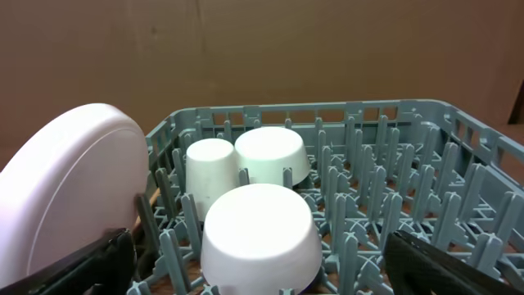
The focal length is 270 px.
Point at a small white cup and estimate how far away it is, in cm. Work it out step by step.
Position in the image: (211, 167)
Opposite edges: (186, 179), (238, 179)
Size in pixels = 238 - 186 = 52 px
True size ≈ 6.1 cm
Depth = focal length * true size / size in pixels = 270 * 6.1 / 52 = 31.7 cm
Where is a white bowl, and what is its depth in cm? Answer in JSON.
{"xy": [270, 147], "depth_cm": 35.9}
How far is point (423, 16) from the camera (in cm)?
49.8
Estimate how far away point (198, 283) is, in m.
0.27
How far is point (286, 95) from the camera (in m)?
0.58
